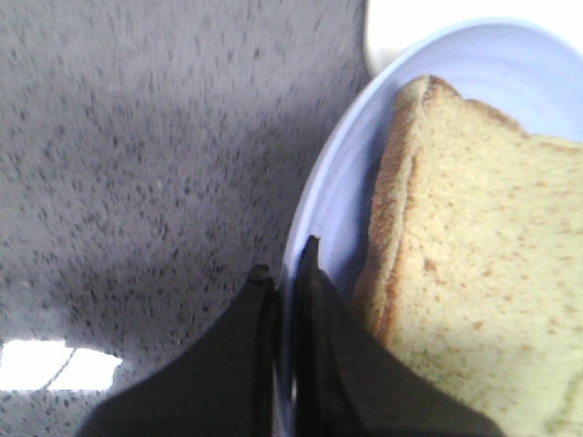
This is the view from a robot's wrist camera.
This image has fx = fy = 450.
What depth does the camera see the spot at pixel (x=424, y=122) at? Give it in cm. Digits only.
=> 15.7
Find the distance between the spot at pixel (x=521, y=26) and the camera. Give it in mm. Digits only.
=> 174
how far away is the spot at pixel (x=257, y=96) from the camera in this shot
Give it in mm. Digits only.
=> 207
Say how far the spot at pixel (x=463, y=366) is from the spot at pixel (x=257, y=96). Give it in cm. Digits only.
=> 13.9
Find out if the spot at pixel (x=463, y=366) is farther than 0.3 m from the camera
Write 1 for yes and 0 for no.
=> 0
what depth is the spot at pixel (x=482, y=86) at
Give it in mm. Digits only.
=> 194
